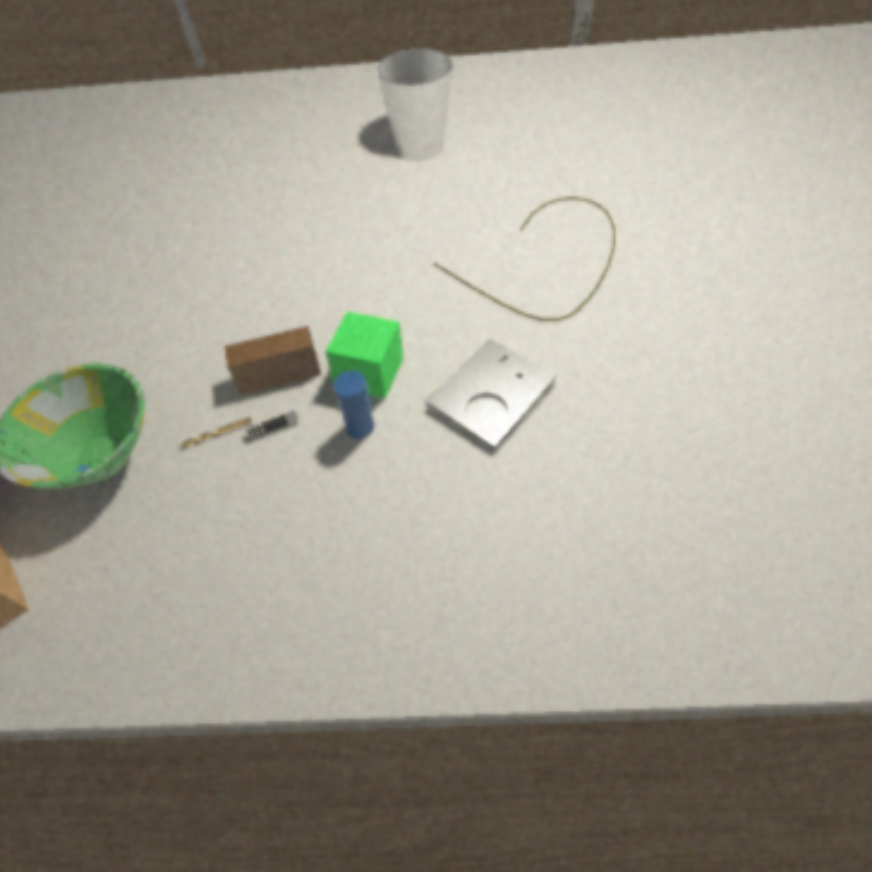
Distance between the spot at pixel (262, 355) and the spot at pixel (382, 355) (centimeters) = 10.6
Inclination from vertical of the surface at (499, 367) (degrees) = 89
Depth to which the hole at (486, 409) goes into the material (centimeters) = 0.6
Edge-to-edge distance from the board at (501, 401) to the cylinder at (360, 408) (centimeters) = 4.6
